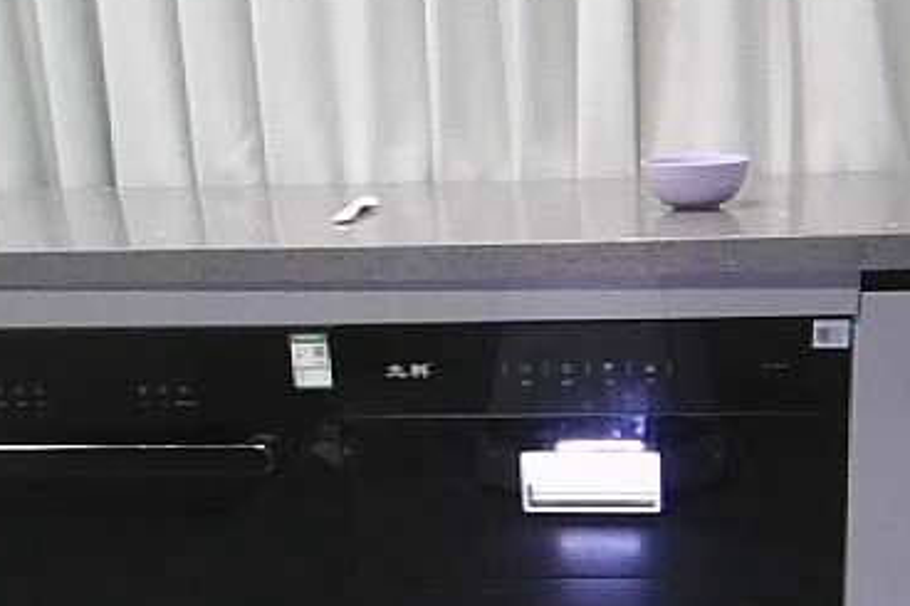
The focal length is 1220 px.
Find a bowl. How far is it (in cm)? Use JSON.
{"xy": [686, 181], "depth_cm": 144.4}
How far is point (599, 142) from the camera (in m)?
1.868
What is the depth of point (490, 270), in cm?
131.8
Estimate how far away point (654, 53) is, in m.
1.836
